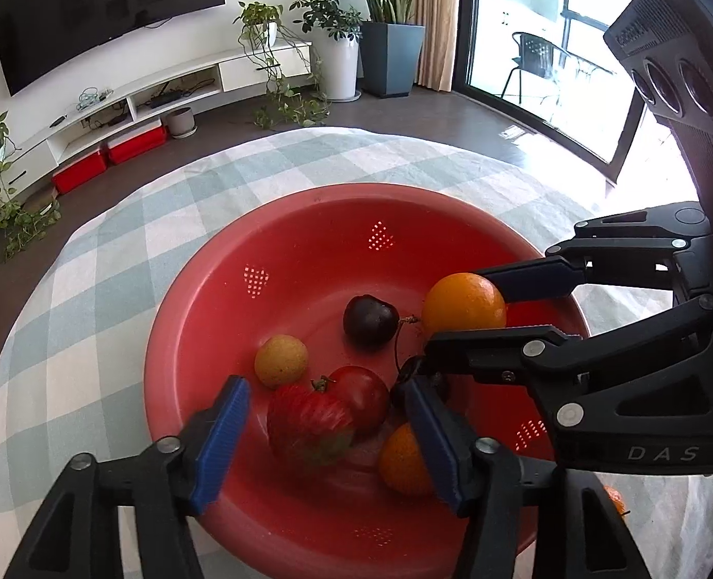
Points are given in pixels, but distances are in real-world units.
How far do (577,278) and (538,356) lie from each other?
0.183 ft

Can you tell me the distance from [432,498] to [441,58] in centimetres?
254.2

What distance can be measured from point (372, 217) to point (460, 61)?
8.596 feet

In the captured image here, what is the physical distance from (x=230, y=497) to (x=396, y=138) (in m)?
0.39

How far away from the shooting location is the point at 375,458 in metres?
0.13

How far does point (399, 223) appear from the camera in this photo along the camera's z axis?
0.18 metres

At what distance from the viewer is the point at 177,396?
100mm

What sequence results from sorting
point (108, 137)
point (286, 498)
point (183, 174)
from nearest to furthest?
point (286, 498) → point (183, 174) → point (108, 137)

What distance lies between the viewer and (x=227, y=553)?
0.328ft

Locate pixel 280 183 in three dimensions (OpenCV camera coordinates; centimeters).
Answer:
(-7.1, -10.1, 28.4)

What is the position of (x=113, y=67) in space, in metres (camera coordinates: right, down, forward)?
(-1.305, -1.282, 1.048)

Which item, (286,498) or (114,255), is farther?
(114,255)

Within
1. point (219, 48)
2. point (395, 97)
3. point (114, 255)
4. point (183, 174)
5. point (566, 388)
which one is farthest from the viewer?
point (395, 97)

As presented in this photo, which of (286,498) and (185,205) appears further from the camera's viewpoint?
(185,205)

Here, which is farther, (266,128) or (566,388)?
(266,128)

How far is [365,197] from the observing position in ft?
0.59

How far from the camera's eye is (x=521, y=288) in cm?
13.3

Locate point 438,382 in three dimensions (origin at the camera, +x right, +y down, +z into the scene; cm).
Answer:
(4.0, 4.4, 14.4)

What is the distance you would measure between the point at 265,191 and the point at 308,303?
0.14m

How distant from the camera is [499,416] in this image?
13.9 cm

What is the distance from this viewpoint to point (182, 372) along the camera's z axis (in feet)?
0.36

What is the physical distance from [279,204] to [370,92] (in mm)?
2189

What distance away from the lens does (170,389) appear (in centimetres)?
9.9
